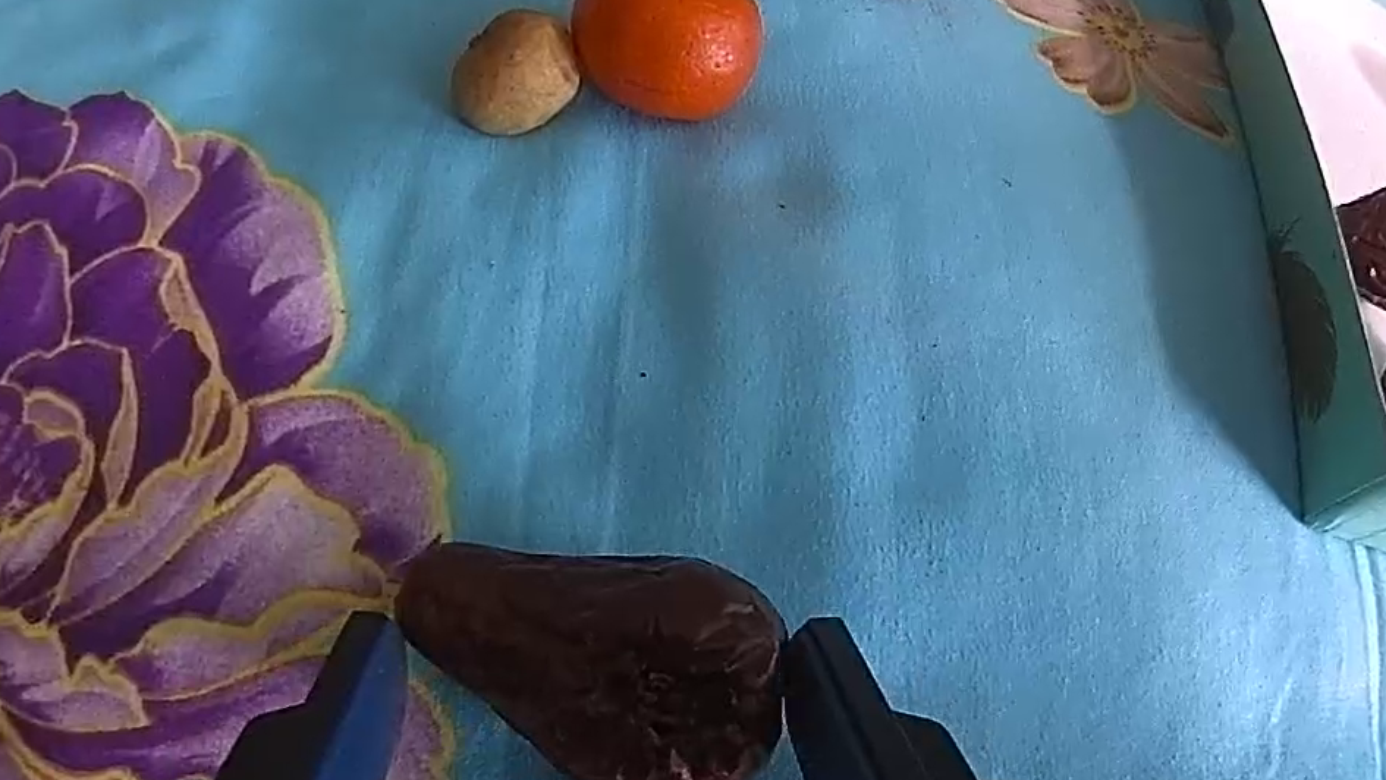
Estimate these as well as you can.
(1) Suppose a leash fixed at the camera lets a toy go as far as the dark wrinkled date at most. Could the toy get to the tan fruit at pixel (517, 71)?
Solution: no
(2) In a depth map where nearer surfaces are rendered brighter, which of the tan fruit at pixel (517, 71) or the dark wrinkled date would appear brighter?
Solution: the dark wrinkled date
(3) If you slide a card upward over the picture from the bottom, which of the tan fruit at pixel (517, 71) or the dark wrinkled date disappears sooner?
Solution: the dark wrinkled date
